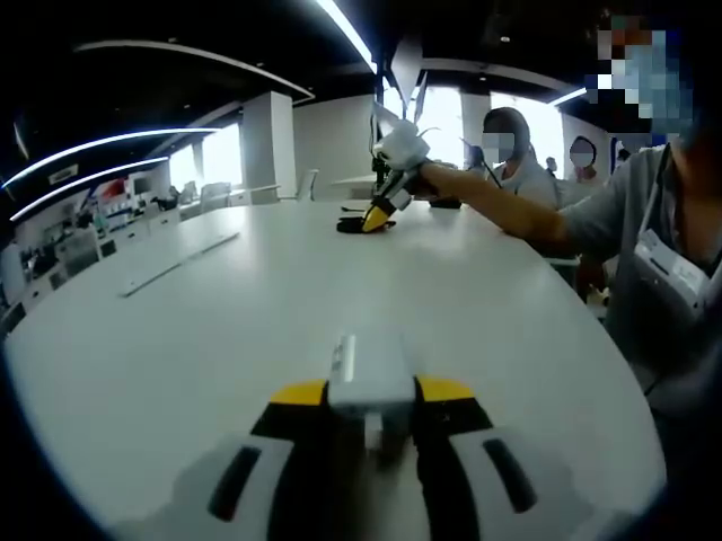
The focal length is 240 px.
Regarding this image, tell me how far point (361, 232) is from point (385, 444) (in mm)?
359

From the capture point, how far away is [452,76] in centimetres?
324.3

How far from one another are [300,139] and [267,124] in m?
1.296

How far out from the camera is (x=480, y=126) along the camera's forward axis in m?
3.697

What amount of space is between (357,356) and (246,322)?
118mm

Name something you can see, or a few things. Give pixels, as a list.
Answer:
- white charger [369,372]

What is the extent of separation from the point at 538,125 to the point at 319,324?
5552 millimetres

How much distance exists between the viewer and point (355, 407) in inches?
3.27

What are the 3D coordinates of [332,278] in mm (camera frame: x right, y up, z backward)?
(-37, -9, -255)

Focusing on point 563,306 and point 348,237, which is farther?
point 348,237

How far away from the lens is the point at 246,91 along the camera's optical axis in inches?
126.07

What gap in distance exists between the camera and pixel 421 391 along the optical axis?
0.090 meters

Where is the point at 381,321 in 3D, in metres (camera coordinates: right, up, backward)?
(0.012, -0.040, -0.182)

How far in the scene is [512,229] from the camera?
0.377 metres

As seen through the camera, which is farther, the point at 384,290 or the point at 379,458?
the point at 384,290

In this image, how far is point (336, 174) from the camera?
4.880 metres

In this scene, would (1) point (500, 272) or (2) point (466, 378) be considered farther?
(1) point (500, 272)

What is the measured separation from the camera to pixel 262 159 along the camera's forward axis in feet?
12.474
